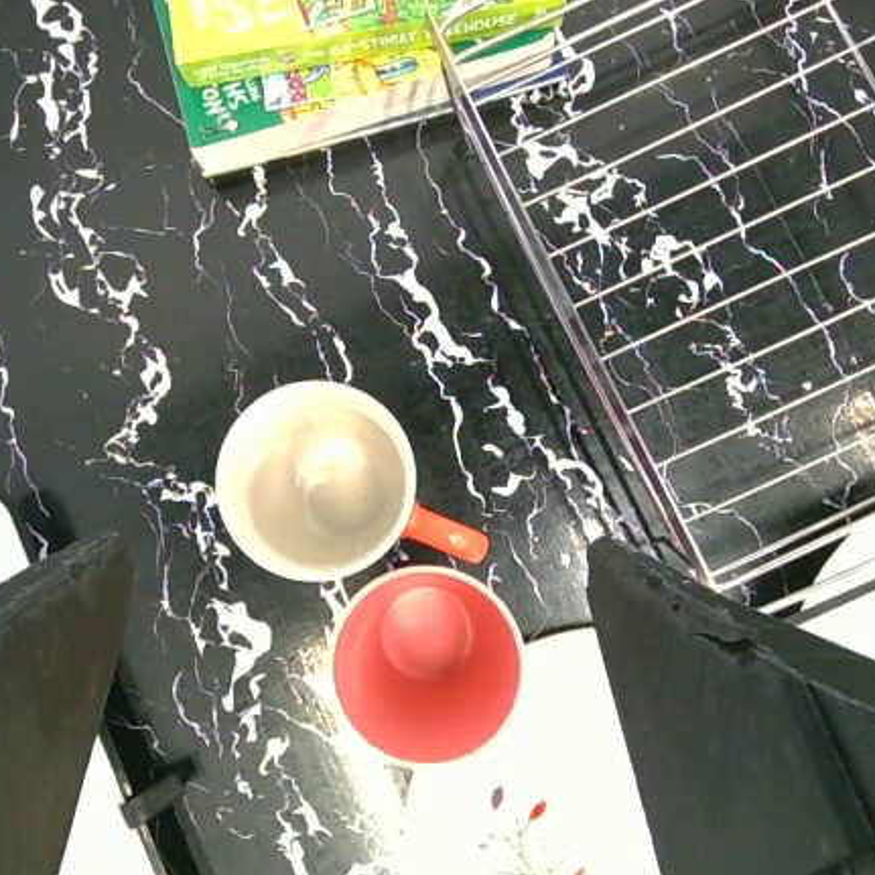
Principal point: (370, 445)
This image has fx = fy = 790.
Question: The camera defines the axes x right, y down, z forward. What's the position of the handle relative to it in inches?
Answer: 1.0, 1.4, 13.0

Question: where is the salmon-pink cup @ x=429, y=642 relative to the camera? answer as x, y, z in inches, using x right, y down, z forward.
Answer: 1.2, 4.0, 16.0

